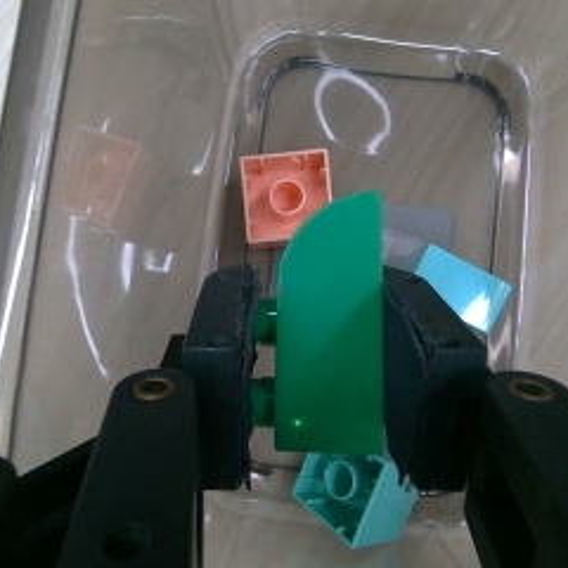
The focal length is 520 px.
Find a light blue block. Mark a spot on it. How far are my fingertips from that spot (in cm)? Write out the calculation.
Where the fingertips would meet: pixel (310, 318), depth ~ 11.4 cm
Light blue block: pixel (465, 289), depth ~ 17.2 cm
Forward = object depth - fingertip depth = 17.2 - 11.4 = 5.8 cm
Right of the fingertips ~ 5.7 cm
Down from the fingertips ~ -0.5 cm
Total distance = sqrt(forward**2 + right**2 + down**2) = sqrt(5.8**2 + 5.7**2 + (-0.5)**2) = 8.1 cm
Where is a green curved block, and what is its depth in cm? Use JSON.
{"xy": [332, 330], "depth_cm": 9.4}
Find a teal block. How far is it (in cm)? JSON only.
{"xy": [351, 498], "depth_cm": 17.5}
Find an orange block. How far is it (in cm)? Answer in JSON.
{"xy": [282, 197], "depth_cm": 19.0}
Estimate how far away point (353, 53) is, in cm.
21.6
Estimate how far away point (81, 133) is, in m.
0.22
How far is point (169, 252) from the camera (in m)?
0.21
